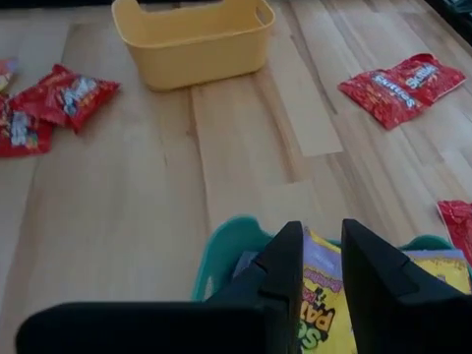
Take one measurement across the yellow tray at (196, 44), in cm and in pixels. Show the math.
Actual size ≈ 13.5 cm
Opposite edges: (127, 45), (266, 45)
Size in pixels = 266 - 127 = 139 px
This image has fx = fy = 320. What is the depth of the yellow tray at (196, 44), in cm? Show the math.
Distance from the camera = focal length * actual size / size in pixels = 320 * 13.5 / 139 = 31.1 cm
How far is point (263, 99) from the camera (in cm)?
34.3
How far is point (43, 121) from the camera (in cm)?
28.9
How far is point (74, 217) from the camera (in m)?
0.246
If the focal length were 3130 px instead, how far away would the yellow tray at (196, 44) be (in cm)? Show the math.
Distance from the camera = focal length * actual size / size in pixels = 3130 * 13.5 / 139 = 304.0 cm
